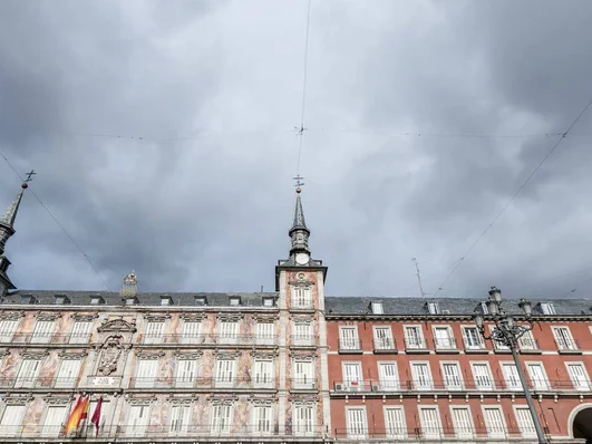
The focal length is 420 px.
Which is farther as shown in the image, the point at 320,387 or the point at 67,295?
the point at 67,295

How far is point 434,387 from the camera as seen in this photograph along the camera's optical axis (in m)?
33.2

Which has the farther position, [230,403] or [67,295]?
[67,295]

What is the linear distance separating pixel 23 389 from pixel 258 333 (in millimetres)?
18508

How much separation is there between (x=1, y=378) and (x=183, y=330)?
1420cm

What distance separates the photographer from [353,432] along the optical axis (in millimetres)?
31121

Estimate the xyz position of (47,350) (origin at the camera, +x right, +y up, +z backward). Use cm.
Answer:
(-2046, -1063, -3455)

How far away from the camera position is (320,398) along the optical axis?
32.5 m

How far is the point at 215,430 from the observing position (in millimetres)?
31510

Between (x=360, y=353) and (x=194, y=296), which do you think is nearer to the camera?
(x=360, y=353)

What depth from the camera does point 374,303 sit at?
1504 inches

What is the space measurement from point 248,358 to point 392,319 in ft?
42.1

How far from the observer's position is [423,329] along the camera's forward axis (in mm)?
36102

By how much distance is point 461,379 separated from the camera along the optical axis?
3366 cm

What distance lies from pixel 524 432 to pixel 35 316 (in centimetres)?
4066

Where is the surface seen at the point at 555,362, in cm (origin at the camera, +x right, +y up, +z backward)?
(2138, -1154, -3449)

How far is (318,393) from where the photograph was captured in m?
32.7

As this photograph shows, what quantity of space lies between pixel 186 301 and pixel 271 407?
1352 centimetres

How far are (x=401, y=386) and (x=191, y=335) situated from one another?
17876 millimetres

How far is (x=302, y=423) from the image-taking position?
31.6 metres

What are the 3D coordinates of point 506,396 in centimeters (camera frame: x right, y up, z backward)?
(1640, -1361, -3262)
